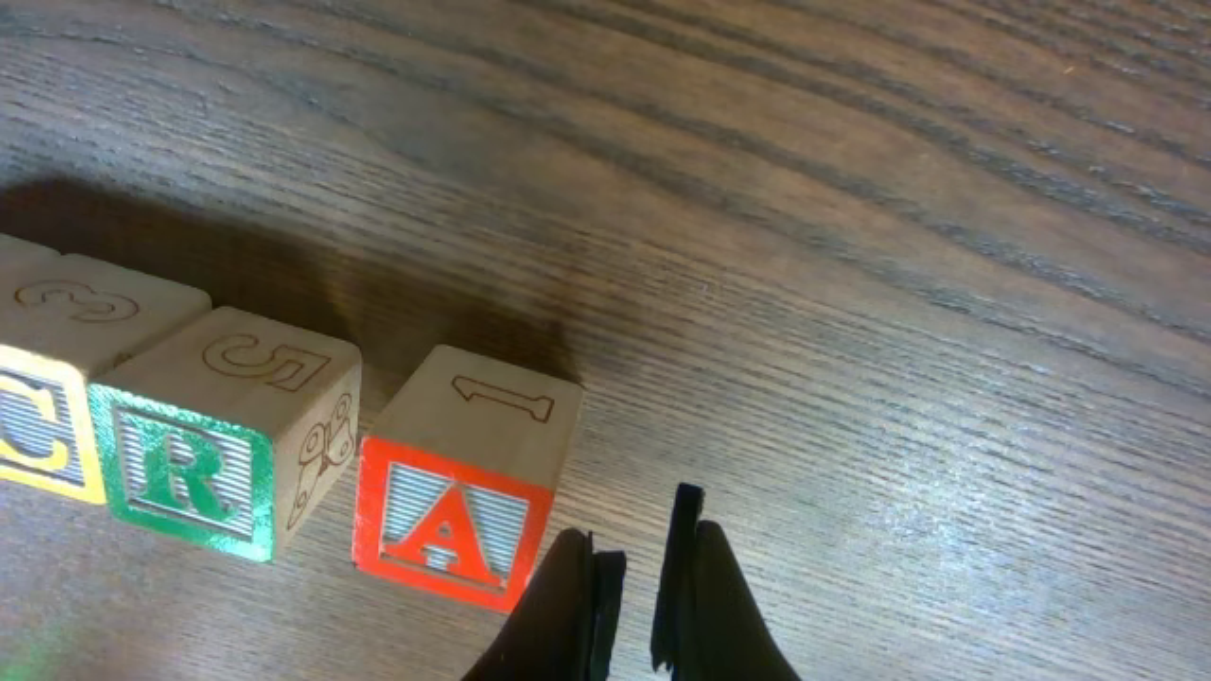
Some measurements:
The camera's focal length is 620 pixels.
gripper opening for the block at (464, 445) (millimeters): 30
